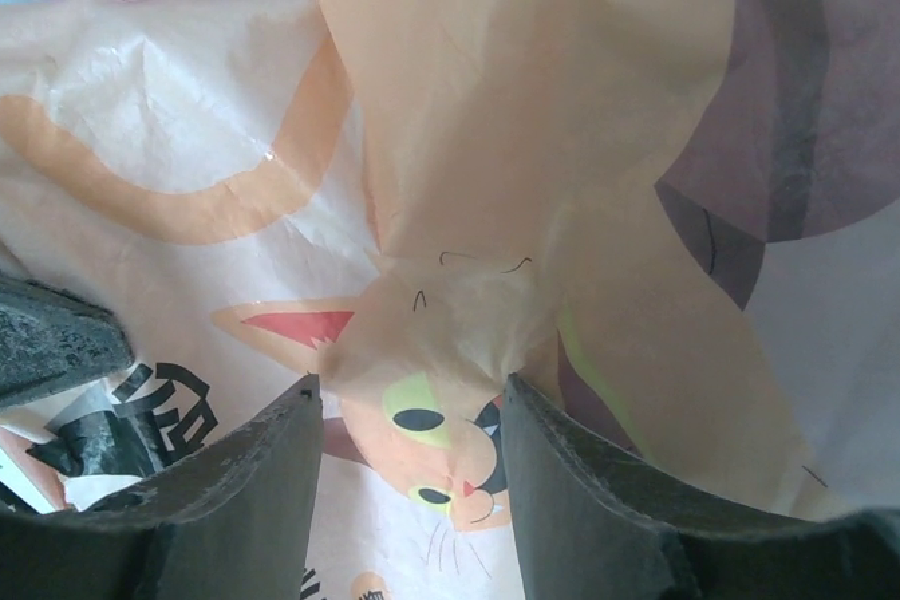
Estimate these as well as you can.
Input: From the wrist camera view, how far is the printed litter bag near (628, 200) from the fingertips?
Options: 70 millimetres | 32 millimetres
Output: 70 millimetres
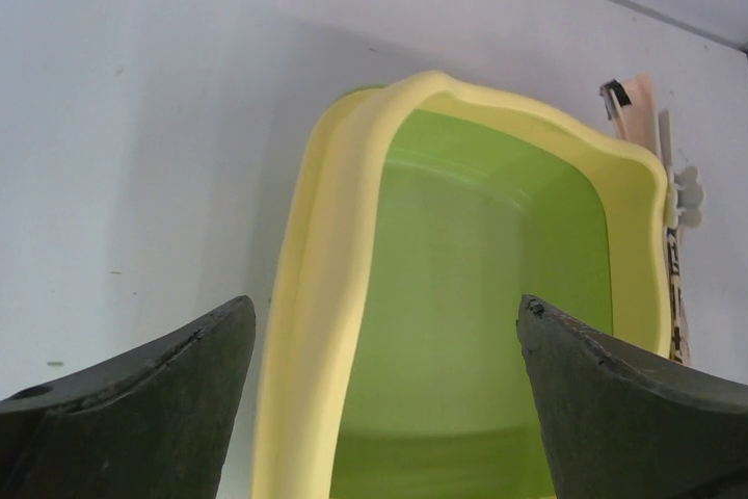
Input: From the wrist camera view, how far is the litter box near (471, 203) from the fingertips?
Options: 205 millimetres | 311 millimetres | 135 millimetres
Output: 311 millimetres
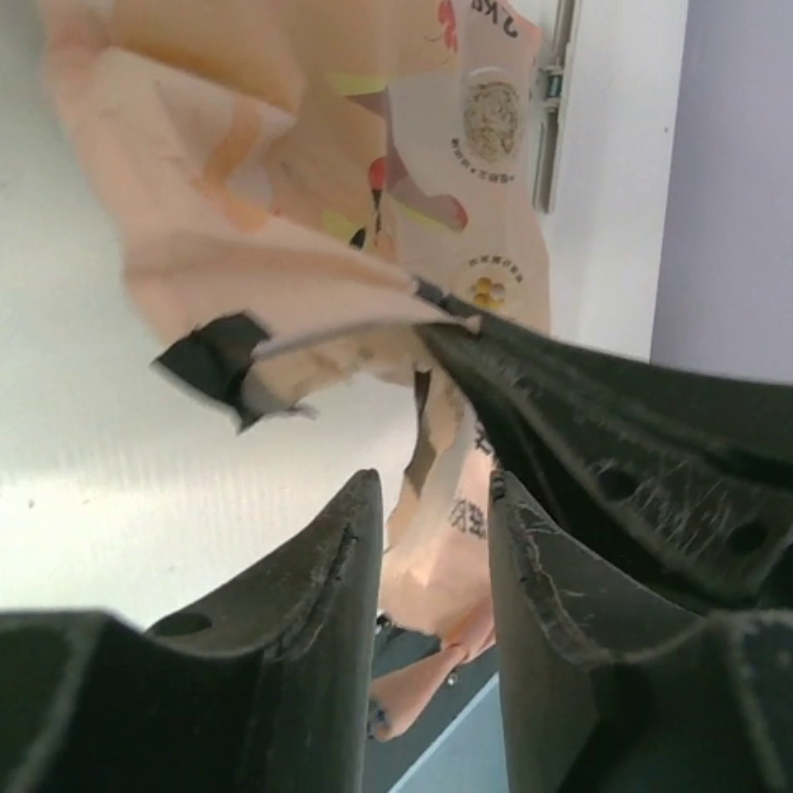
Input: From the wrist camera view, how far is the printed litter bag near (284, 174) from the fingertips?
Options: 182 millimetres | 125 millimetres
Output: 125 millimetres
